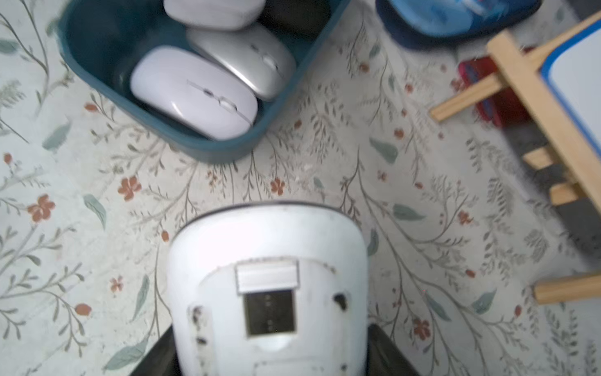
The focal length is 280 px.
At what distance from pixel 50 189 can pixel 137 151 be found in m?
0.068

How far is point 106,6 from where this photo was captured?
0.652 ft

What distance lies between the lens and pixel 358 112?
28.4 centimetres

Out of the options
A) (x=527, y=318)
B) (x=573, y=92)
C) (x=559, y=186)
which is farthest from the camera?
(x=527, y=318)

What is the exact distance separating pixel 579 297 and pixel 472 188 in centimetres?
10.9

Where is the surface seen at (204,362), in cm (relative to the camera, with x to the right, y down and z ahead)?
(-2.5, 4.1, 6.8)

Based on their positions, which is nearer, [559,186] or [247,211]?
[247,211]

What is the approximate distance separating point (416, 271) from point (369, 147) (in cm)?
11.3

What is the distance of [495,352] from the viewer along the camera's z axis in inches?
9.81

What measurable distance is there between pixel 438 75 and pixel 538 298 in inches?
8.80

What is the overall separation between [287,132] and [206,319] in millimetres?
210

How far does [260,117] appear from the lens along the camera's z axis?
0.830 feet

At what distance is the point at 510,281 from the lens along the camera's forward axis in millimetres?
271

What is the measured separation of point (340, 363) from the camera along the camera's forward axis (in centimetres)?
7.4

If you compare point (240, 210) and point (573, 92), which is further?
point (573, 92)

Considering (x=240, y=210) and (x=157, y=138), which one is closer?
(x=240, y=210)

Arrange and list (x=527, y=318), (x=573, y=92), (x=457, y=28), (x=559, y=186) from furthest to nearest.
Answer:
(x=457, y=28) → (x=527, y=318) → (x=559, y=186) → (x=573, y=92)

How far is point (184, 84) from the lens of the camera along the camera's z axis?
217 mm

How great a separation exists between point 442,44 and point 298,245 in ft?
1.067

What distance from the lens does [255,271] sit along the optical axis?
0.064 meters

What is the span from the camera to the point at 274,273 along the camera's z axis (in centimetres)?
6.5

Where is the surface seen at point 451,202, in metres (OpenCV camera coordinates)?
(0.144, 0.012, 0.280)

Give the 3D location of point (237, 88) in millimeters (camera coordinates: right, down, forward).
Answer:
(-56, -80, 232)
